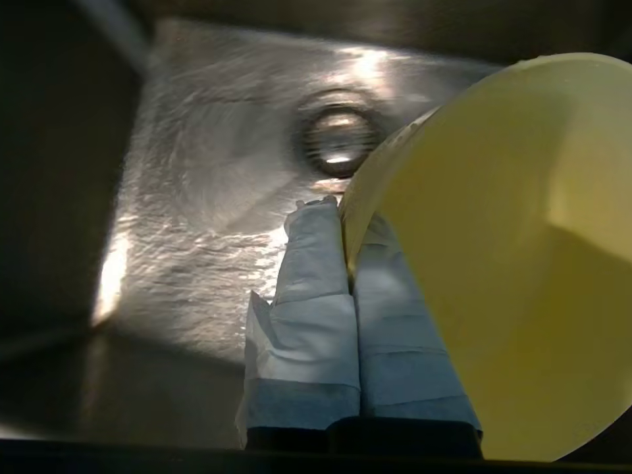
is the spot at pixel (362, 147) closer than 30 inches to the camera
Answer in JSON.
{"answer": true}
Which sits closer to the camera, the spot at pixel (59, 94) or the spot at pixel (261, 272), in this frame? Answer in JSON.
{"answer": "spot at pixel (59, 94)"}
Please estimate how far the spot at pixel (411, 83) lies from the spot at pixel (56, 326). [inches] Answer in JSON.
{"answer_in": 18.3}
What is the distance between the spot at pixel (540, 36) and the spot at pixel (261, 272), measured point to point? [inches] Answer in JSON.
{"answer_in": 14.4}
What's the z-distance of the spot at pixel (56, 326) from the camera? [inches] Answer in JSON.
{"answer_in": 16.9}
